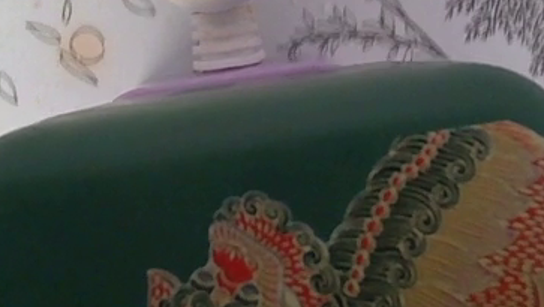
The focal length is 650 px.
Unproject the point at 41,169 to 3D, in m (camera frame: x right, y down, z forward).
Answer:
(-0.019, 0.001, 0.055)

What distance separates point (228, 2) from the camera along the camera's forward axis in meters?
0.134

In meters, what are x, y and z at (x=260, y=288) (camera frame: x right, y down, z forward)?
(-0.001, 0.010, 0.052)

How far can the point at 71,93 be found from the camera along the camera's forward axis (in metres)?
0.139

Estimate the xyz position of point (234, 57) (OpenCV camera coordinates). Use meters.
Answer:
(-0.008, -0.021, 0.137)

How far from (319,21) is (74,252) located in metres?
0.094

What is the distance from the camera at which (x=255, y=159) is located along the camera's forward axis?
51 millimetres

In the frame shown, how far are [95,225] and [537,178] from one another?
0.117 feet

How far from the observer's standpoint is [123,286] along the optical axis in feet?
0.177

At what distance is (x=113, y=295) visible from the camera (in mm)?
54

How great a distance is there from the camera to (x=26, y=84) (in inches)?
5.44

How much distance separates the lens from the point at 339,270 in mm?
52

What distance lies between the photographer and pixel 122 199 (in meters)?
0.053

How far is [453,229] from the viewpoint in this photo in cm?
5.1

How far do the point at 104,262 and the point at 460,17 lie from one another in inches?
4.21
